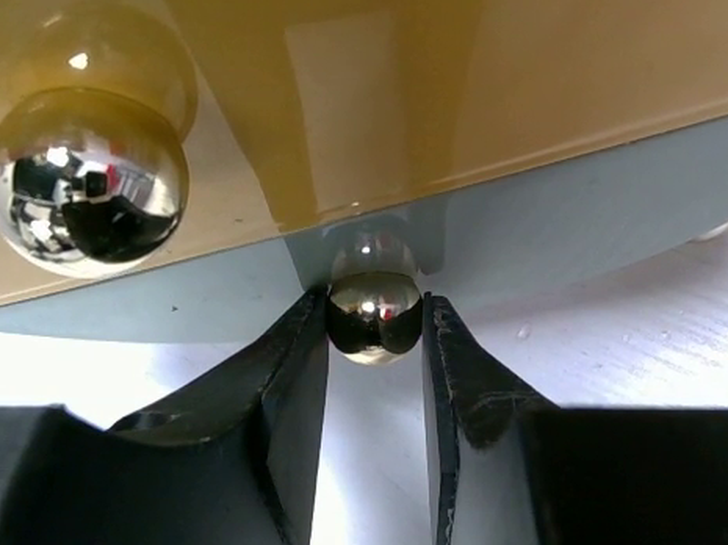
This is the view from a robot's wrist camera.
[request] What depth would a depth sensor at the camera report for point (221, 368)?
[reply] ~99 mm.
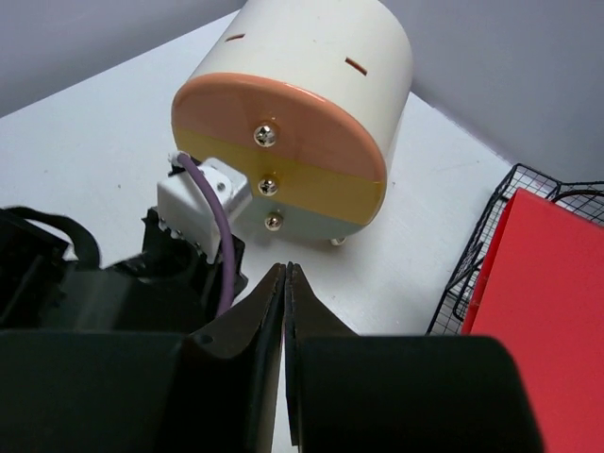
[request] What depth would a depth sensor at the camera report for point (452, 296)?
[reply] ~471 mm.
